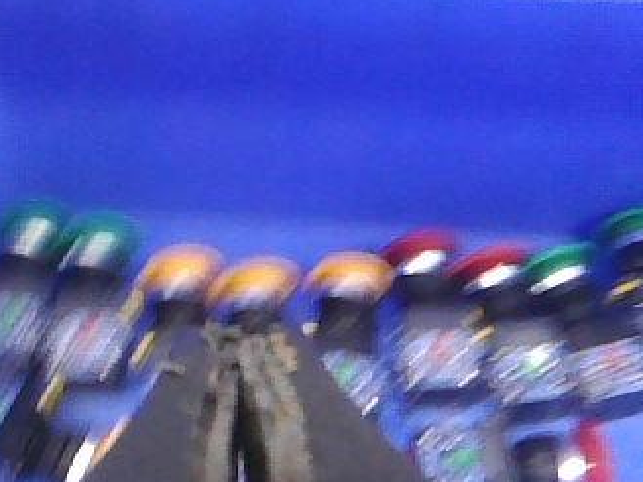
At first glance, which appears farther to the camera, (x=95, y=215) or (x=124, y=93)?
(x=95, y=215)

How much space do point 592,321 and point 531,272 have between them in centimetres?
3.5

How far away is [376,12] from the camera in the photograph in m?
0.402

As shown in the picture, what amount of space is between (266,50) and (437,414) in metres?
0.180

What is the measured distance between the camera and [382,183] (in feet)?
1.579

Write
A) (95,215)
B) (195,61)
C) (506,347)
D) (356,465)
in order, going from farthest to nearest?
(95,215) > (506,347) > (195,61) > (356,465)

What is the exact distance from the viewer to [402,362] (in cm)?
44.1

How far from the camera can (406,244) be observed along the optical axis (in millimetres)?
469

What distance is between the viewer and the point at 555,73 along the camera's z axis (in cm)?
43.4

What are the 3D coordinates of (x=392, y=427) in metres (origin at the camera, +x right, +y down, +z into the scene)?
(0.031, 0.083, 0.441)

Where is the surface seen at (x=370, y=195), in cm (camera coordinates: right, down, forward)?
(2.5, -2.3, 48.8)

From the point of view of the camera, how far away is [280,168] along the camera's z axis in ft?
1.536

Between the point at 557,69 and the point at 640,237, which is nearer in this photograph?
the point at 557,69

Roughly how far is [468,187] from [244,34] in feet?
0.483

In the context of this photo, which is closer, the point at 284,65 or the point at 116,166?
the point at 284,65

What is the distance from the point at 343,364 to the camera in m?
0.431

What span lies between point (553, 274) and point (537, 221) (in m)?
0.046

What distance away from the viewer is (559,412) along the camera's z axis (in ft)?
1.464

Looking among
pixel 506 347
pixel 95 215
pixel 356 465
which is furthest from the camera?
pixel 95 215

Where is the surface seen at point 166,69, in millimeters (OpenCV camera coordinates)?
(-68, -75, 417)

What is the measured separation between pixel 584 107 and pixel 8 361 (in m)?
0.281

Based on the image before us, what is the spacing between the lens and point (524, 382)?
1.444 feet

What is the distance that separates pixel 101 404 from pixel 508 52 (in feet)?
0.774
